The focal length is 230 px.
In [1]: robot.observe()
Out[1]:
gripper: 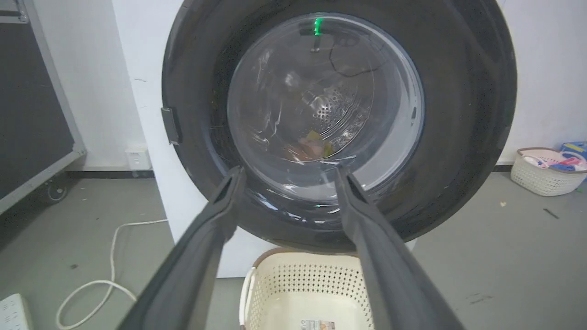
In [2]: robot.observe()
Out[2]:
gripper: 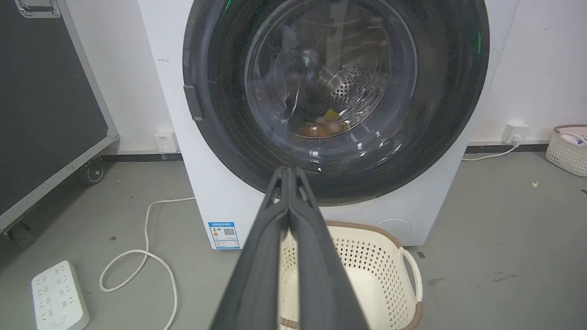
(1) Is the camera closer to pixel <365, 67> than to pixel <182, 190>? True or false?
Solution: True.
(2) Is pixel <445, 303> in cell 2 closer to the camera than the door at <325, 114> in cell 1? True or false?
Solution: False.
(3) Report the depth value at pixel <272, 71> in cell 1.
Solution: 39.3 centimetres.
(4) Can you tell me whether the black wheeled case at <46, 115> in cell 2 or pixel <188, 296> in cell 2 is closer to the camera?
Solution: Pixel <188, 296> in cell 2.
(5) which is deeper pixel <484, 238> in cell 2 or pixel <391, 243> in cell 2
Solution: Pixel <484, 238> in cell 2.
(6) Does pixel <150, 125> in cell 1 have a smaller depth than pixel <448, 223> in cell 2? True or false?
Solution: True.
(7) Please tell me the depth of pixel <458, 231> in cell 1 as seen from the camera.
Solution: 80.3 centimetres.
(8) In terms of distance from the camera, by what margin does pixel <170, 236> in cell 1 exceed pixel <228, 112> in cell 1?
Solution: 35.7 centimetres.
